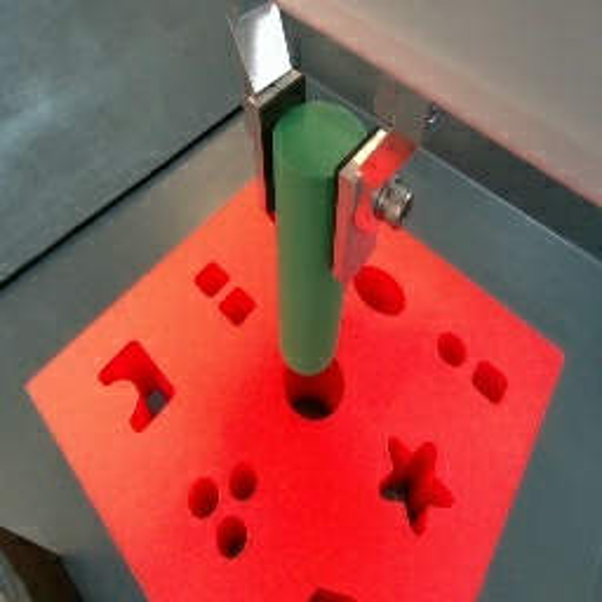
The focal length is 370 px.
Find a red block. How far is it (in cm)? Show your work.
Position in the image: (219, 471)
Edges: (74, 342), (512, 500)
Apparent size = sqrt((512 - 74)^2 + (500 - 342)^2) = 466 px
Real size: about 25.2 cm
Distance from the camera = focal length * real size / apparent size = 370 * 25.2 / 466 = 20.0 cm
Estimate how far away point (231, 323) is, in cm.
22.8
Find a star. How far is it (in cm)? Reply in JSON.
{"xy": [412, 480], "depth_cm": 21.5}
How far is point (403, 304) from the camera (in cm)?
24.2
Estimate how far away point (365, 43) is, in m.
0.084
